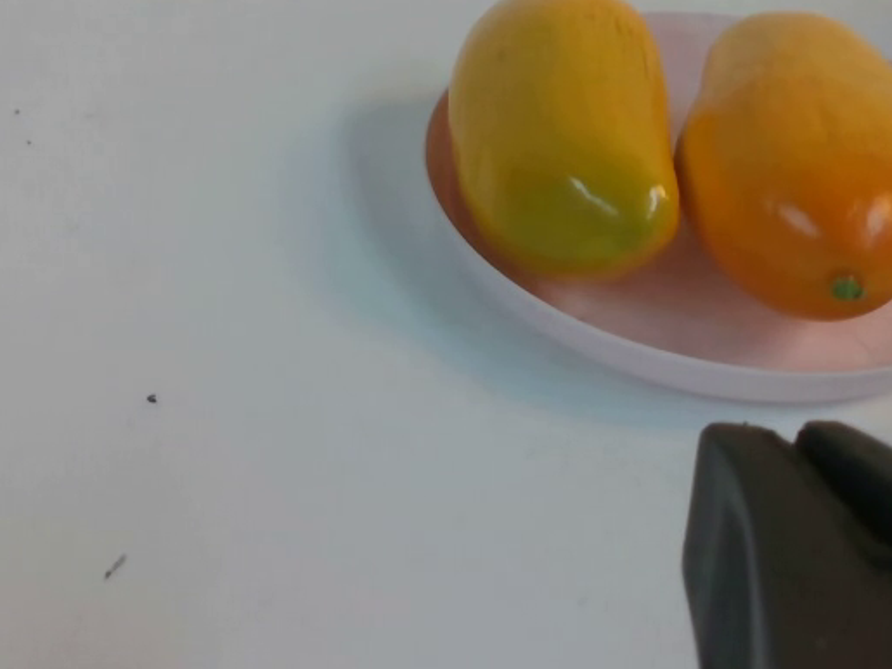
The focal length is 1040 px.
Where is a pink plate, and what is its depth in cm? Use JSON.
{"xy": [672, 326], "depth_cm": 29.4}
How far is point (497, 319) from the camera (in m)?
0.303
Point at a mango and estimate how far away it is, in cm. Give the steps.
Pixel: (558, 92)
Opposite edges: (452, 145), (667, 120)
Apparent size = √((667 − 452)² + (145 − 120)²) = 216 px
Physical size ≈ 6.2 cm
Distance from the camera = focal length × physical size ÷ apparent size = 1040 × 6.2 ÷ 216 = 29.9 cm
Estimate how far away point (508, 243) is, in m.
0.293
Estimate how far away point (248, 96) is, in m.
0.396
